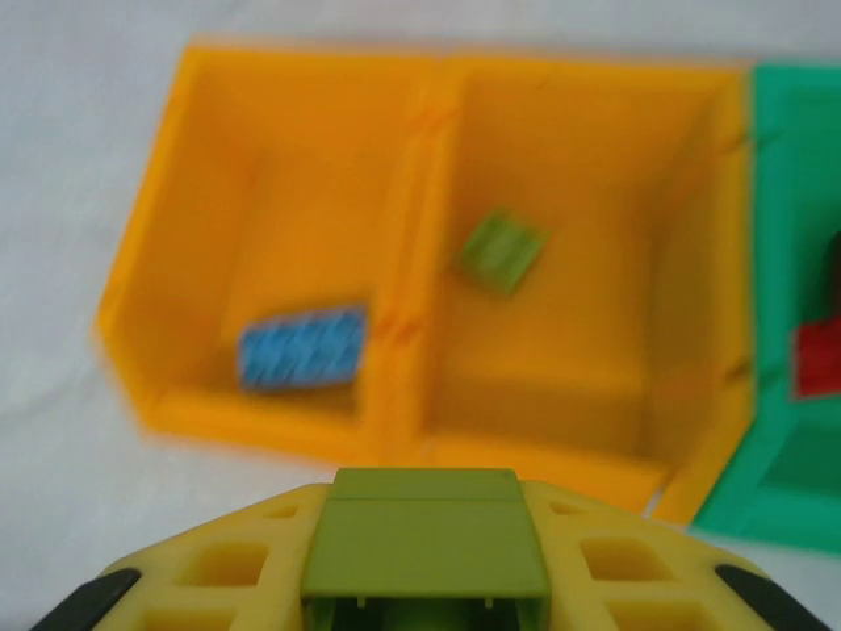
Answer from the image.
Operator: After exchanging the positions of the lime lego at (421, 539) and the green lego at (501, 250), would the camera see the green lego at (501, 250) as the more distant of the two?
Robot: No.
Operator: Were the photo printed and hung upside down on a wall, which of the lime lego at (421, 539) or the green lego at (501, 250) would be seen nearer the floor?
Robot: The green lego.
